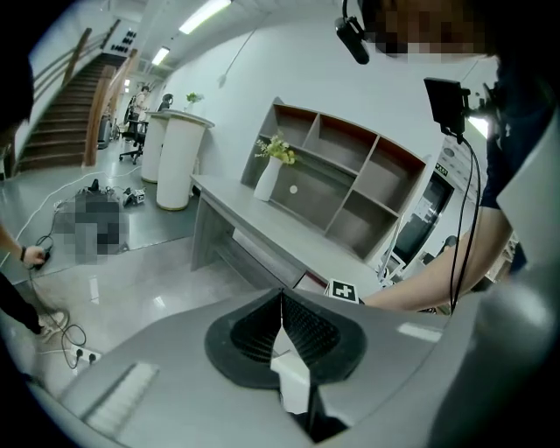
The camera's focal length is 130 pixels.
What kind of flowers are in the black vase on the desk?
The vase is white, with yellow-green flowers.
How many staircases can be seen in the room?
There is one staircase.
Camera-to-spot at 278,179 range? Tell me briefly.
83.1 centimetres or so.
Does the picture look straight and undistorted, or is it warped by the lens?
It is strongly warped by a wide fisheye lens, with dark, curved corners.
